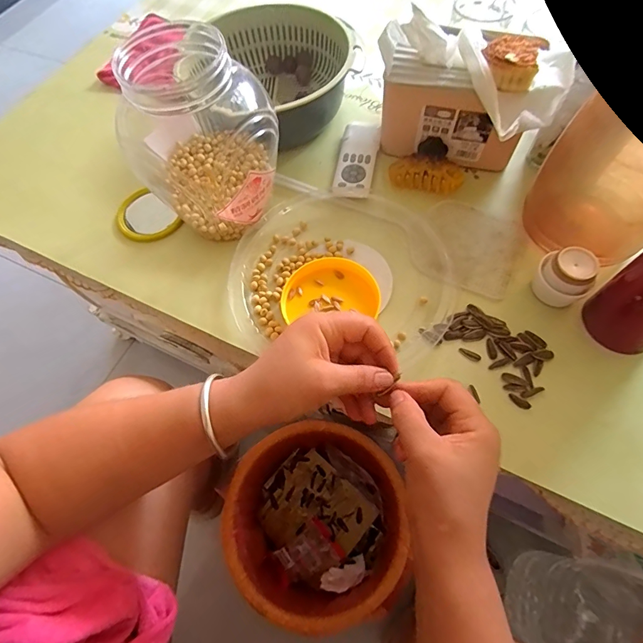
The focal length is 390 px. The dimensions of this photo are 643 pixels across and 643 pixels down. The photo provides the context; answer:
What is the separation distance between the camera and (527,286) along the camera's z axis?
406 millimetres

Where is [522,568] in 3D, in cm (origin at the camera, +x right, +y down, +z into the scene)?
(34.2, 42.0, 65.7)

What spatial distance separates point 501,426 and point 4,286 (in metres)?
1.392

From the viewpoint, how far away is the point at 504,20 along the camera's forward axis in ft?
1.587

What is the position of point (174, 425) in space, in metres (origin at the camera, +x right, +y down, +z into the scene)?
(-0.110, 0.078, 0.288)

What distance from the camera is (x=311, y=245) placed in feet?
1.448

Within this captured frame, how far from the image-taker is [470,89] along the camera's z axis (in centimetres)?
40.0

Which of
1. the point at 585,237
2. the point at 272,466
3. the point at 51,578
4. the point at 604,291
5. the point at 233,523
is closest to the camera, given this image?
the point at 51,578

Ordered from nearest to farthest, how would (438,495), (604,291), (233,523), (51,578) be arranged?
1. (438,495)
2. (51,578)
3. (604,291)
4. (233,523)

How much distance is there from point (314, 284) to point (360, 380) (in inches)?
6.19

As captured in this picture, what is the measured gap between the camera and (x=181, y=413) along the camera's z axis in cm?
28.9

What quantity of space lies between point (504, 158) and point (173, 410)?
0.463 m

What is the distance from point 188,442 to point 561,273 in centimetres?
35.9

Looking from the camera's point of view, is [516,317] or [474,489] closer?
[474,489]

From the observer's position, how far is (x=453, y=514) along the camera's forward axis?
0.786ft

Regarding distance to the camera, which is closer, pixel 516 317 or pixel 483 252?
pixel 516 317

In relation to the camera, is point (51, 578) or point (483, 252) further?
point (483, 252)

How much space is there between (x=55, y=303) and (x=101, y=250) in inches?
35.02

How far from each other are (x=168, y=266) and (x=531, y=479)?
42.5 centimetres

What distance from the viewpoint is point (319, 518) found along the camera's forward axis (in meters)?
0.577

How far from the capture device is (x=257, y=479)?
58.4 centimetres

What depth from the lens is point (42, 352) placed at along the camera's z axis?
1.165m

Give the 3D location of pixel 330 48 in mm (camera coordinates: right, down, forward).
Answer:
(13, -386, 545)
